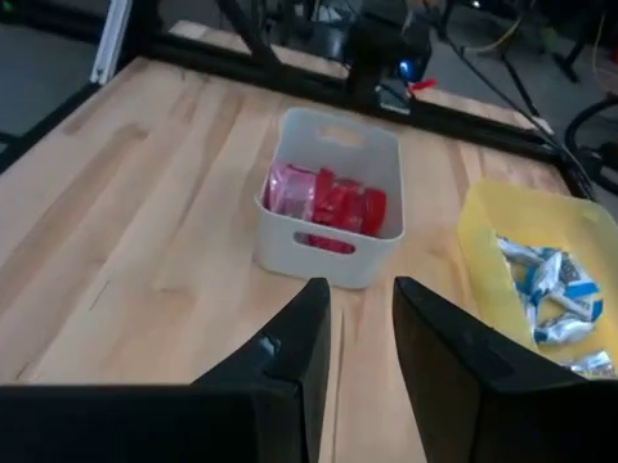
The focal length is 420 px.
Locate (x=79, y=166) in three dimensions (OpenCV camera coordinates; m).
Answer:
(-0.249, -0.071, 0.465)

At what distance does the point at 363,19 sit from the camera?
1.972 ft

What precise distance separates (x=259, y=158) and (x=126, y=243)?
0.675ft

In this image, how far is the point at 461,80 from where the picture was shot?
2.94 metres

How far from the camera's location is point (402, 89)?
0.69 m

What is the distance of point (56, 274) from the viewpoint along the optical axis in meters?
0.37

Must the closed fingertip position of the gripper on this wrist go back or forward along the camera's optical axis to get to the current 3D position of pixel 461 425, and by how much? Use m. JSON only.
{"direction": "back", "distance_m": 0.041}

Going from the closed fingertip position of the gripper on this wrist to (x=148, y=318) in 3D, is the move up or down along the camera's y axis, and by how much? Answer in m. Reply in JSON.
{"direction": "down", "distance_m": 0.055}

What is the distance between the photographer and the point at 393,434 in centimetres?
32.4

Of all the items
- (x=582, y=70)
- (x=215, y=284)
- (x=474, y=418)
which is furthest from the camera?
(x=582, y=70)

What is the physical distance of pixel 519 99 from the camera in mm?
3026

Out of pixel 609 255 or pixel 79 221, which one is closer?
pixel 79 221

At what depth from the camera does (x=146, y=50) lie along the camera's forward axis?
2.195ft

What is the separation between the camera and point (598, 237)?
1.664ft

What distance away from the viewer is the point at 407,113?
26.93 inches

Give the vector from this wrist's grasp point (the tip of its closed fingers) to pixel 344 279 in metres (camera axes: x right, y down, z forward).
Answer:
(0.019, 0.029, 0.297)

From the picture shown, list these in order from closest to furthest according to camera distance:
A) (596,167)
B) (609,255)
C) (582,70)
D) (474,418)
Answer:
(474,418)
(609,255)
(596,167)
(582,70)

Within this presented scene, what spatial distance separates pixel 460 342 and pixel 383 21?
62.7 centimetres

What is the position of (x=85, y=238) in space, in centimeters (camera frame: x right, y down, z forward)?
(-20.7, 0.7, 39.9)

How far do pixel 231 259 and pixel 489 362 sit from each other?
0.37m

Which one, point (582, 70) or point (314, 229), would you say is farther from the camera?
point (582, 70)

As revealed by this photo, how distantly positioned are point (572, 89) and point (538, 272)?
12.366ft

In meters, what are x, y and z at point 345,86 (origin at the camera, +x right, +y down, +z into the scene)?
(0.062, -0.241, 0.690)

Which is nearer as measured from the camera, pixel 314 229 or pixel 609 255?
pixel 314 229

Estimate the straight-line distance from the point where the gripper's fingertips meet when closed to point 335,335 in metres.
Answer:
0.28

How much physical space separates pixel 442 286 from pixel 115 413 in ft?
1.46

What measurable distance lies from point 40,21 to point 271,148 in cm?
43.4
